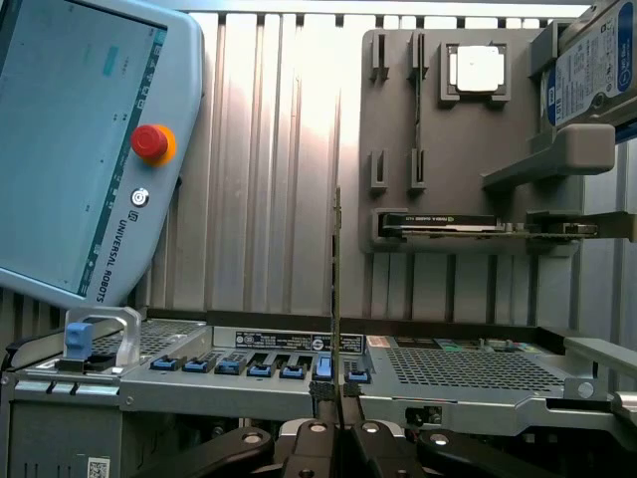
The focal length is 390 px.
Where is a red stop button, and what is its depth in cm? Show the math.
Pixel: (149, 141)
Edge pixels: (131, 142), (167, 142)
Size in the image = 167 − 131 = 36 px
Actual size ≈ 3.0 cm
Distance from the camera = focal length × actual size / size in the image = 390 × 3.0 / 36 = 32.5 cm
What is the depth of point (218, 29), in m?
0.398
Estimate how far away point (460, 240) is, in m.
0.377
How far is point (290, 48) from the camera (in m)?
0.392
